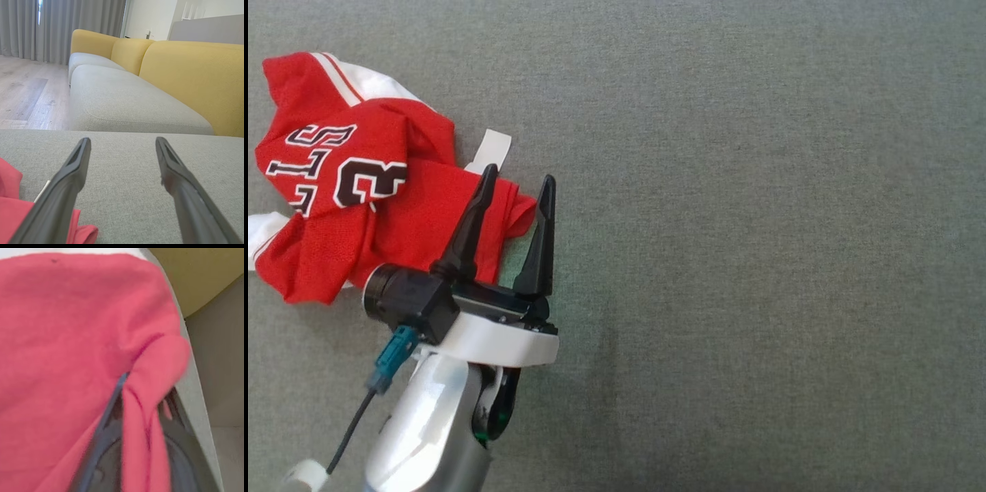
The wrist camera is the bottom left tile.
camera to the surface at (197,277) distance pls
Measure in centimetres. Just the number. 48.6
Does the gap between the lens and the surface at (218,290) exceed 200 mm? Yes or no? Yes.
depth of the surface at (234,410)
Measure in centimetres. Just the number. 61.0
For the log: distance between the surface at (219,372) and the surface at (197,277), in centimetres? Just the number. 18.5
